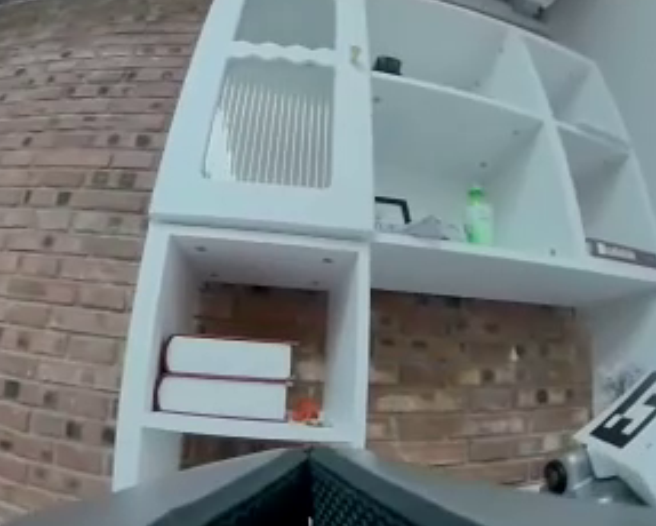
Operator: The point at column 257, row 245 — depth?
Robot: 45.7 cm
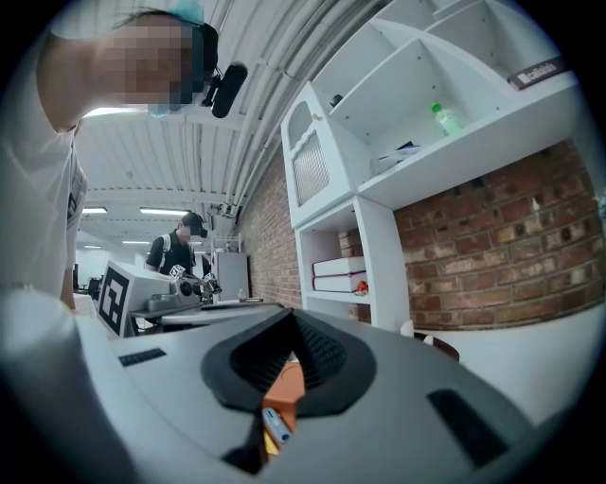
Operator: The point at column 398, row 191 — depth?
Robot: 31.4 cm
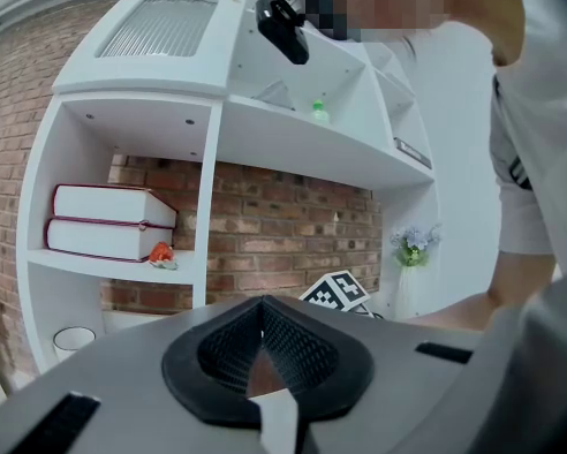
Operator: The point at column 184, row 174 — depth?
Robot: 44.8 cm
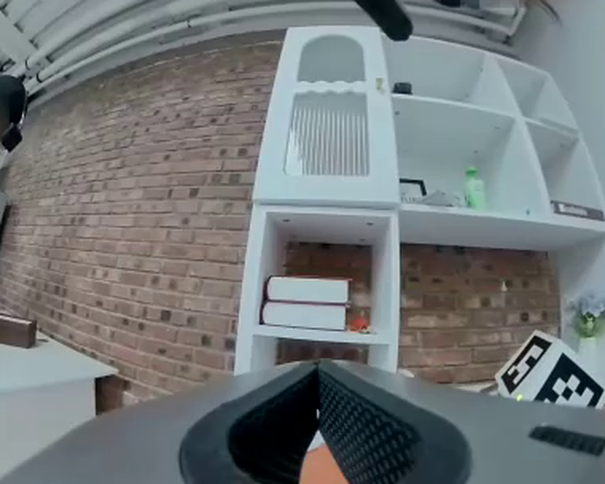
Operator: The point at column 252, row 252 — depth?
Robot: 47.2 cm
